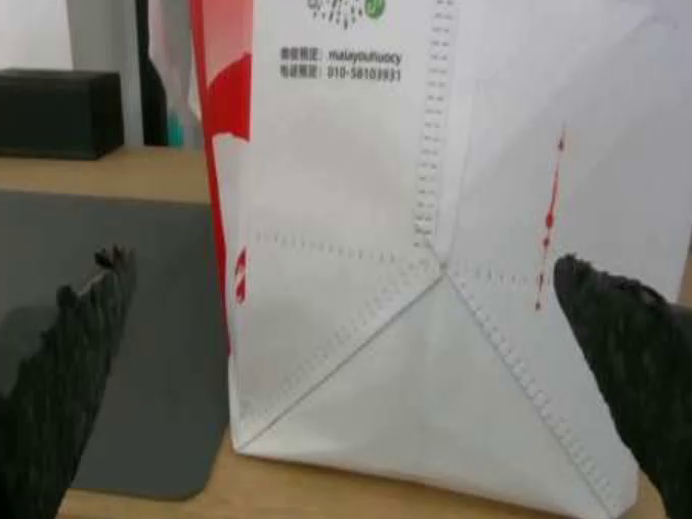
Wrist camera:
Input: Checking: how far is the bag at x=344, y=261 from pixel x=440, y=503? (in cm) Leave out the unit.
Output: 10.7
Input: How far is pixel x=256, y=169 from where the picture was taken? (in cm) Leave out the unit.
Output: 23.7
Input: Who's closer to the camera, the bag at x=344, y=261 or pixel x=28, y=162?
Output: bag at x=344, y=261
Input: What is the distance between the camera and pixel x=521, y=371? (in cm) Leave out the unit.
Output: 23.5
